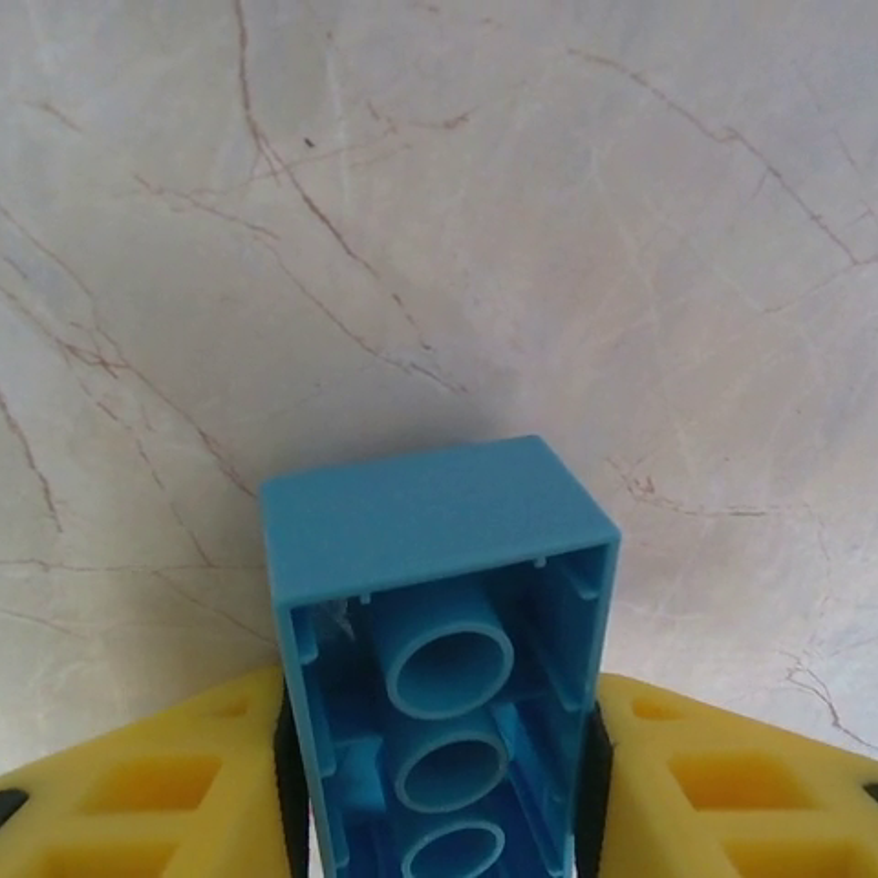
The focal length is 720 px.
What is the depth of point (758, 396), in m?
0.097
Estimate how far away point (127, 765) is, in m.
0.068
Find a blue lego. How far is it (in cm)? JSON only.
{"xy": [403, 547], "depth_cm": 6.5}
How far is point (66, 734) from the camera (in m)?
0.087
